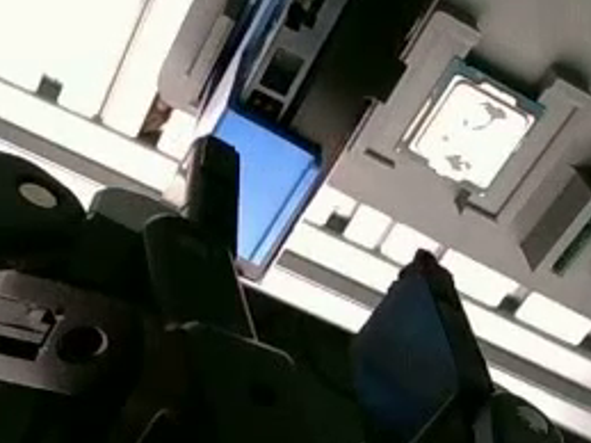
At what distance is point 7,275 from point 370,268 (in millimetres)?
273

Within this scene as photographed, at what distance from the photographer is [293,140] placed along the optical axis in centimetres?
17.2

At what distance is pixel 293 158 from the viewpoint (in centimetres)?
17.2

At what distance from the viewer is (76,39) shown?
0.324 m

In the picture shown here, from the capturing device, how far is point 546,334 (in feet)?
1.238

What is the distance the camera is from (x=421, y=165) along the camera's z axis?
33.0 cm

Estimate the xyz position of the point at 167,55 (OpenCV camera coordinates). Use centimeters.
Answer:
(-4.5, -5.7, 32.0)

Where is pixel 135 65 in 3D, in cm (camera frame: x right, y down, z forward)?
(-5.8, -5.6, 32.8)

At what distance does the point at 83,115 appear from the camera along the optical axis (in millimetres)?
336

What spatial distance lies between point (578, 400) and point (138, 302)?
0.324 metres

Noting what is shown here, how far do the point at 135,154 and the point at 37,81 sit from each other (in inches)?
1.74

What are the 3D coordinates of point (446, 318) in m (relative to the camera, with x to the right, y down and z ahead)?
(0.023, 0.015, 0.139)

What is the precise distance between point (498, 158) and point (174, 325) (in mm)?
241

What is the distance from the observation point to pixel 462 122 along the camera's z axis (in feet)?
1.037

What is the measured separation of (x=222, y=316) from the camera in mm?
105

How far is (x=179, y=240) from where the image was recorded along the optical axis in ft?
0.380

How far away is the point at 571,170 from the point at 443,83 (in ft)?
0.199

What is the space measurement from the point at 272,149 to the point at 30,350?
0.078m
